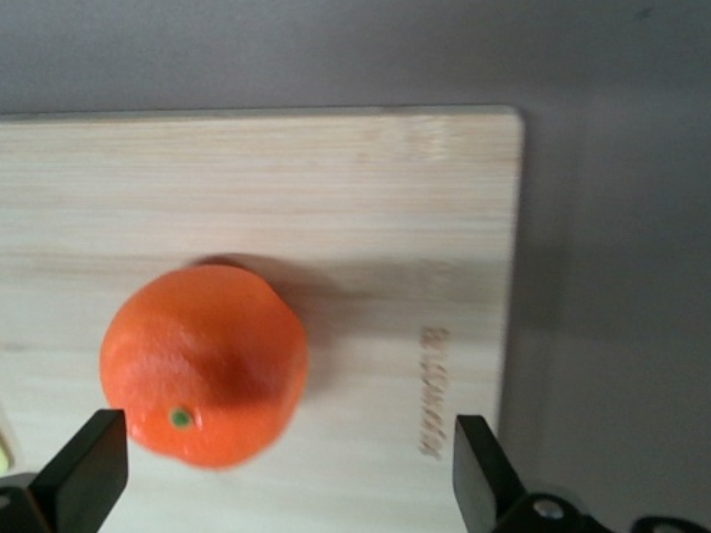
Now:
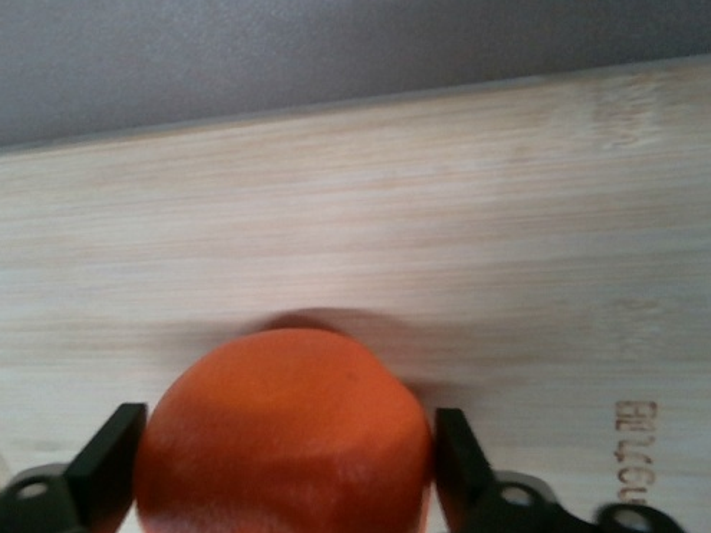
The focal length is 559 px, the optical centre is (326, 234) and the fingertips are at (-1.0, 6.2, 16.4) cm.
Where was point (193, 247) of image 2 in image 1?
[140, 202]
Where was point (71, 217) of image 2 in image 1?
[49, 173]
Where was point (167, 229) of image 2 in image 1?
[122, 187]
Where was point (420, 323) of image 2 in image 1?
[297, 267]
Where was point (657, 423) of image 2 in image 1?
[447, 343]
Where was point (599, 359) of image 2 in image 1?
[411, 298]
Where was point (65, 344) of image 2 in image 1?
[37, 267]
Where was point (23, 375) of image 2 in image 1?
[1, 290]
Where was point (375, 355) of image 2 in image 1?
[269, 284]
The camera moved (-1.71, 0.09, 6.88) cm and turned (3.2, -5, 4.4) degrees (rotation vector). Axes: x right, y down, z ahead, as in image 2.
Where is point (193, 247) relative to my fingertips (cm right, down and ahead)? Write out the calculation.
In image 1: (140, 202)
Lens distortion: small
With the camera's turn undone = (140, 202) rotated by (-3.2, 5, -4.4) degrees = (192, 246)
Shift in x = 192 - 193 = -1 px, too small to triangulate
Estimated depth ≈ 15.9 cm
Right of the camera = (x - centre x) × depth / focal length = (193 - 326) × 15.9 / 559 = -3.8 cm
Down from the camera = (y - centre y) × depth / focal length = (247 - 234) × 15.9 / 559 = 0.4 cm
Offset = (right, down, depth) - fingertips = (-3.8, 0.4, 15.9) - (-1.0, 6.2, 16.4) = (-2.8, -5.8, -0.5) cm
Between the fingers? no
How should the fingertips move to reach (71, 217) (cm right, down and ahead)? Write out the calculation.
In image 1: (49, 173)
Lens distortion: small
With the camera's turn undone = (49, 173) rotated by (-3.2, 5, -4.4) degrees = (106, 225)
Shift in x = 106 - 71 = 35 px
Pixels from centre = 106 - 326 = -220 px
Depth = (focal length × move right - pixels from centre × move ahead) / shift = (559 × (-1.71) - (-220) × 6.88) / 35 = (-955.89 - (-1513.6)) / 35 = 557.71 / 35 = 15.9 cm
Right of the camera = (x - centre x) × depth / focal length = (71 - 326) × 15.9 / 559 = -7.3 cm
Down from the camera = (y - centre y) × depth / focal length = (217 - 234) × 15.9 / 559 = -0.5 cm
Offset = (right, down, depth) - fingertips = (-7.3, -0.5, 15.9) - (-1.0, 6.2, 16.4) = (-6.3, -6.7, -0.5) cm
Between the fingers? no
